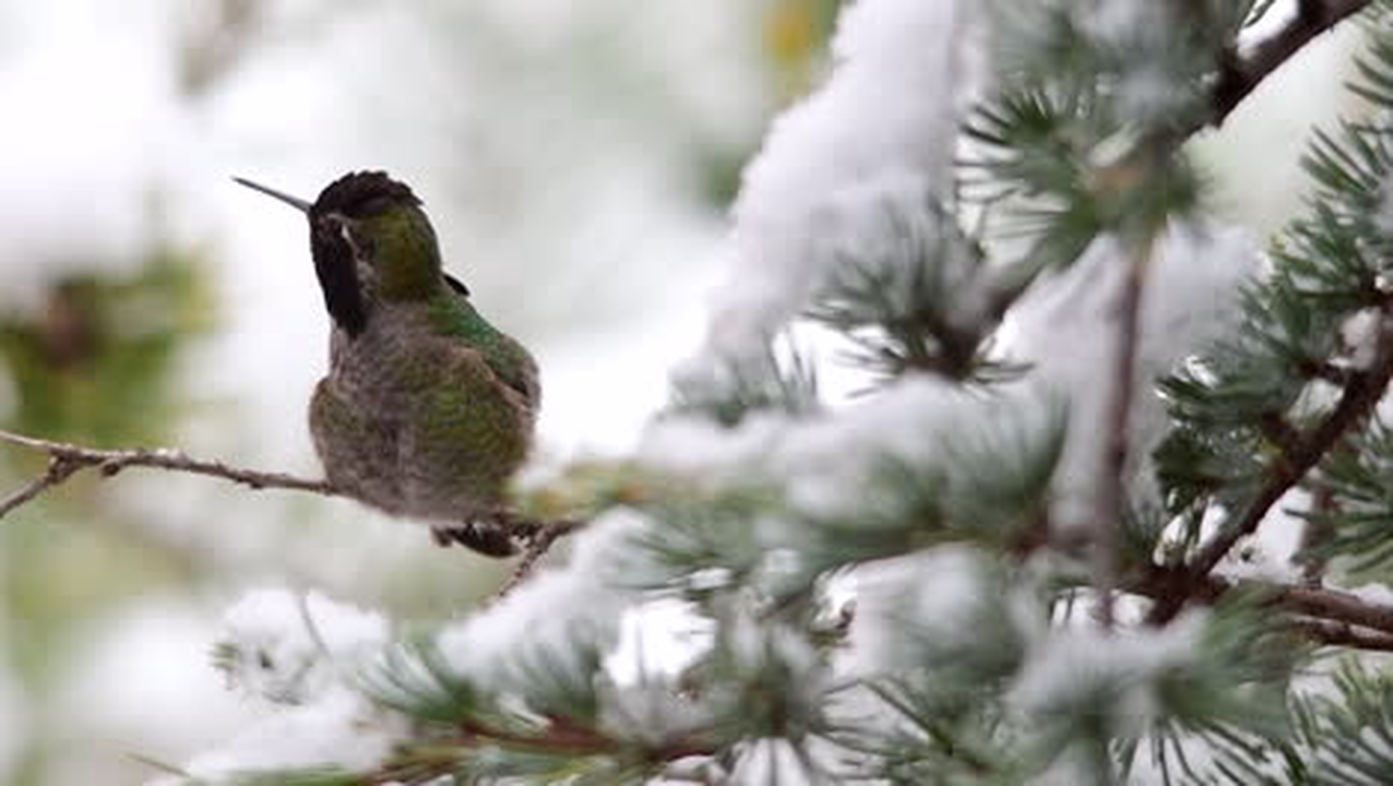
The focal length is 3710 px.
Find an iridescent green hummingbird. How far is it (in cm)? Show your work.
Pixel: (412, 370)
Opposite edges: (343, 177), (483, 552)
Size in pixels = √((483 - 343)² + (552 - 177)²) = 400 px
Actual size ≈ 6.8 cm
Distance = focal length × actual size / size in pixels = 3710 × 6.8 / 400 = 63.1 cm
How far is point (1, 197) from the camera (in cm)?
69.5
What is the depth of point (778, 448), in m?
0.382
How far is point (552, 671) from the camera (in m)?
0.397
